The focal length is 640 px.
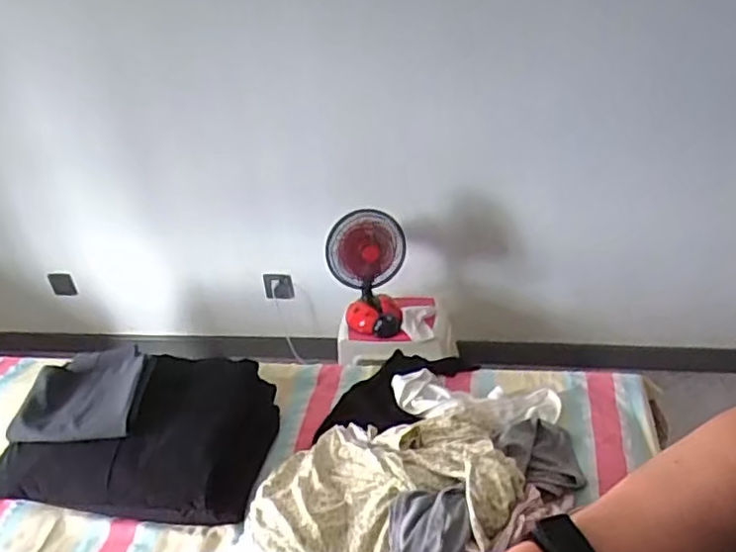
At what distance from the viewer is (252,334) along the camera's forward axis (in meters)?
2.317

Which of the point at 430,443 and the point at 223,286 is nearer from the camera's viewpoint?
the point at 430,443

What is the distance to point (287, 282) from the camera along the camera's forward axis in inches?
92.89

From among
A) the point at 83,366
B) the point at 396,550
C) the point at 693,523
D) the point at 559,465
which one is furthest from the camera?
the point at 83,366

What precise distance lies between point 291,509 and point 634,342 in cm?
71.7

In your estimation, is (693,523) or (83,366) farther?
(83,366)

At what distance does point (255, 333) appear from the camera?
7.626 feet

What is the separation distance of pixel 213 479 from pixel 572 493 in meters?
0.664

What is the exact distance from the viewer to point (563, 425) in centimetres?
116.1

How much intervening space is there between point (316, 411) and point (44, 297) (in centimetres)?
144.4

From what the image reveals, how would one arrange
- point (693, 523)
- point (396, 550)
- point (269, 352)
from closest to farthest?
point (693, 523) < point (396, 550) < point (269, 352)

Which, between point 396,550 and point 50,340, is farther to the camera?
point 50,340

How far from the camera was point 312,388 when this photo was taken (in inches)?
55.43

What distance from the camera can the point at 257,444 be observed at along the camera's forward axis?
1.300 metres

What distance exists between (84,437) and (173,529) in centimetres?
23.7

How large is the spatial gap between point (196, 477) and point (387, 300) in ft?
2.424

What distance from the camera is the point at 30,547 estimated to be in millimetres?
1164

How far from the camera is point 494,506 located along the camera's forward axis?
1006 mm

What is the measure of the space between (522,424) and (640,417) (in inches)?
8.35

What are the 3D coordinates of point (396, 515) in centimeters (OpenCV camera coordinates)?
(4.4, 37.8, 100.5)

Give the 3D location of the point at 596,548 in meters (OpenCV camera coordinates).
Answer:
(0.125, 0.149, 0.349)

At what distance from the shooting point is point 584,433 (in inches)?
45.25

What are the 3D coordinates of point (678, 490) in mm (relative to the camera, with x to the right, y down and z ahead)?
(177, 122, 363)
